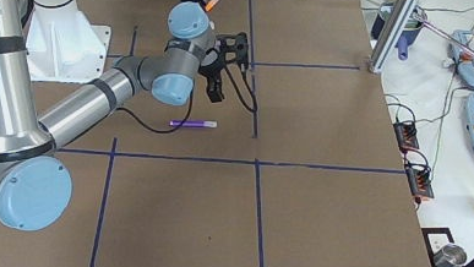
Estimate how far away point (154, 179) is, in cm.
120.3
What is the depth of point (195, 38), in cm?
89.9
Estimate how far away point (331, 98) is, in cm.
138.2
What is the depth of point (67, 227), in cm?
112.4
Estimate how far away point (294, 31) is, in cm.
156.4
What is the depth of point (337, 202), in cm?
116.7
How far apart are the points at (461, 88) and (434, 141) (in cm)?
29.4
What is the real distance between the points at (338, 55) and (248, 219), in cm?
71.4
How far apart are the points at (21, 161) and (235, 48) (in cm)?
56.9
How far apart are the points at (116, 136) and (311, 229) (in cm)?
58.6
